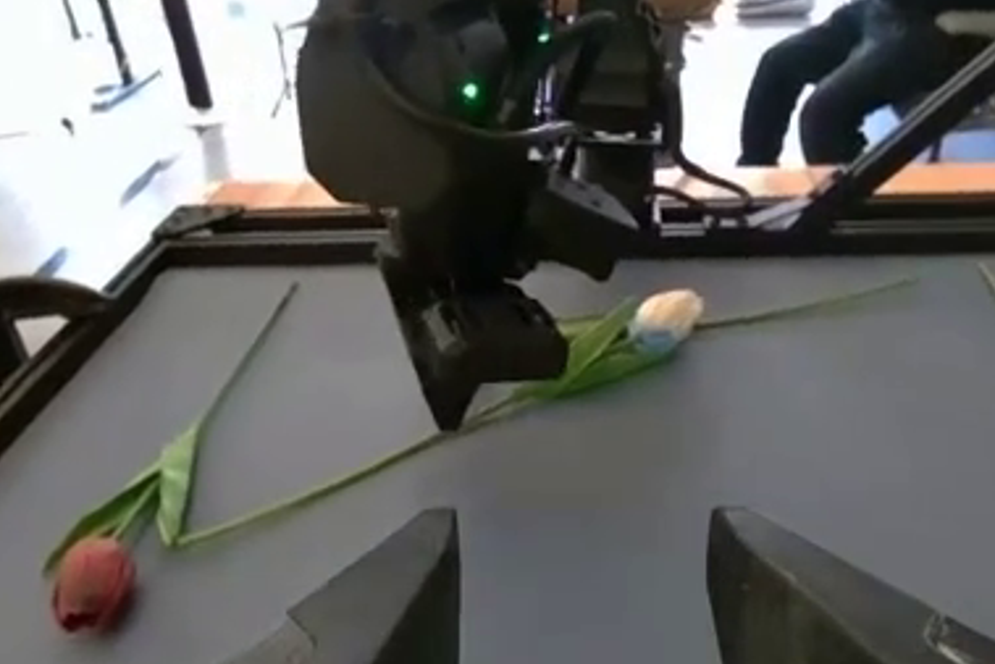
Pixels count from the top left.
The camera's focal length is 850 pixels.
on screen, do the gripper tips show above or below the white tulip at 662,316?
below
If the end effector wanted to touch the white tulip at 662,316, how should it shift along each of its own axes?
right: 3.4 in / down: 2.9 in / forward: 16.5 in
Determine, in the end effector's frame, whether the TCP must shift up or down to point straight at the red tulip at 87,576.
down
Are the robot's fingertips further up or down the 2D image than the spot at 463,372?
down
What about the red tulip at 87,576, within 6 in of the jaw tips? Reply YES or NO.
NO
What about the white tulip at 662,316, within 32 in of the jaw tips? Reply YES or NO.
YES
